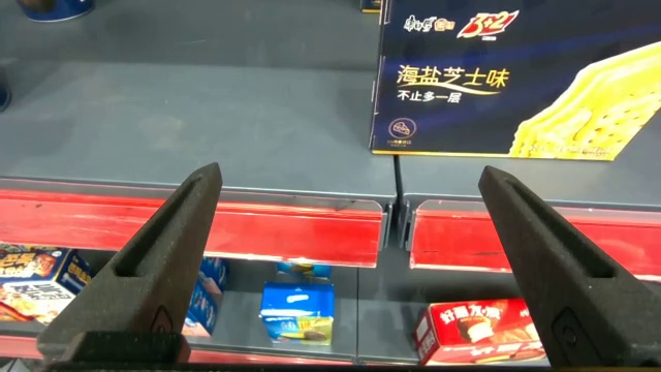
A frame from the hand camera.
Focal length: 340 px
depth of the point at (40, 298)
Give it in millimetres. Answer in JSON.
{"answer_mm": 469}
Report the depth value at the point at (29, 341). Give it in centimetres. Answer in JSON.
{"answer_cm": 54.1}
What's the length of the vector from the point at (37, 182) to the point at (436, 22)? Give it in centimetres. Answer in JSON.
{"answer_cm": 25.6}
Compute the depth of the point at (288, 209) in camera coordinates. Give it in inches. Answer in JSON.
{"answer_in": 8.0}
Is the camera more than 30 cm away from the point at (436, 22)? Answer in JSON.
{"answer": false}
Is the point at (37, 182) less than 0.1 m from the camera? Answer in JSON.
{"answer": false}
